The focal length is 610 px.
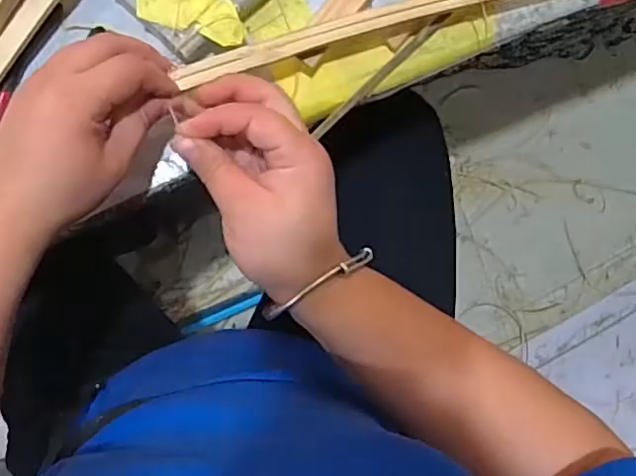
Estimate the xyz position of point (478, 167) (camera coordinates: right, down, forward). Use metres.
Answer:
(0.319, -0.138, 1.167)

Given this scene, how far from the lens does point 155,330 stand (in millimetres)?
605

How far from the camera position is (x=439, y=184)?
64.3 centimetres

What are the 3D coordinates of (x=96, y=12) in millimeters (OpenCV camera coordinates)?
(-143, -158, 377)

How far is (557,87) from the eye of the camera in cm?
117.8

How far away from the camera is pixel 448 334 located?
331 mm

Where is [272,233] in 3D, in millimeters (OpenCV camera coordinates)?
(-24, -2, 318)

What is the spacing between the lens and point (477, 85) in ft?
3.80

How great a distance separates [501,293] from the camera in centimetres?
117.3

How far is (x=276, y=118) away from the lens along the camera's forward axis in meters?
0.32

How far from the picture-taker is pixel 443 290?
0.61 m

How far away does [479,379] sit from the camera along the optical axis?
1.047ft
